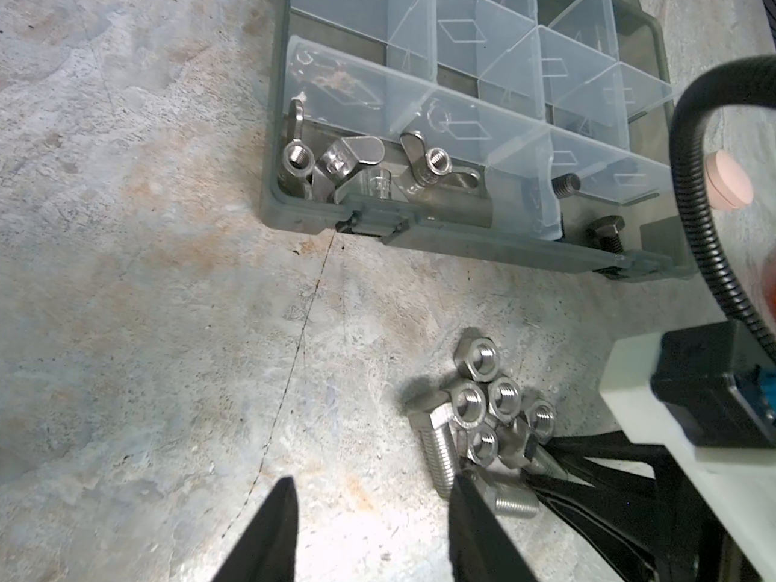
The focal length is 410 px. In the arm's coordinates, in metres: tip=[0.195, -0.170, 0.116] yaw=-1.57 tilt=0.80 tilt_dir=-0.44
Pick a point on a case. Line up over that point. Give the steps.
Case: at (460, 243)
Going straight down, the gripper lands at: (272, 431)
Gap right in the picture ≈ 0.088 m
Gap up in the picture ≈ 0.088 m
Picture right, in the arm's axes = (cos(yaw), sin(yaw)) = (cos(-1.57), sin(-1.57)) = (0.001, -1.000)
Picture up, in the arm's axes = (-sin(yaw), cos(yaw)) = (1.000, 0.001)
Move = gap right × picture right + gap up × picture up = 0.088 × (0.001, -1.000) + 0.088 × (1.000, 0.001) = (0.088, -0.088) m
New position = tip + move = (0.195, -0.170) + (0.088, -0.088) = (0.283, -0.258) m
Length of the move = √(0.088² + (-0.088)²) = 0.124 m
Lined up already (within 0.02 m)? 0.124 ≥ 0.02, so no
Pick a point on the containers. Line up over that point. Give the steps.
Containers: at (509, 47)
Going straight down, the gripper lands at: (272, 431)
Gap right in the picture ≈ 0.128 m
Gap up in the picture ≈ 0.212 m
Picture right, in the arm's axes = (cos(yaw), sin(yaw)) = (cos(-1.57), sin(-1.57)) = (0.001, -1.000)
Picture up, in the arm's axes = (-sin(yaw), cos(yaw)) = (1.000, 0.001)
Move = gap right × picture right + gap up × picture up = 0.128 × (0.001, -1.000) + 0.212 × (1.000, 0.001) = (0.212, -0.128) m
New position = tip + move = (0.195, -0.170) + (0.212, -0.128) = (0.407, -0.298) m
Length of the move = √(0.212² + (-0.128)²) = 0.248 m
Lined up already (within 0.02 m)? 0.248 ≥ 0.02, so no
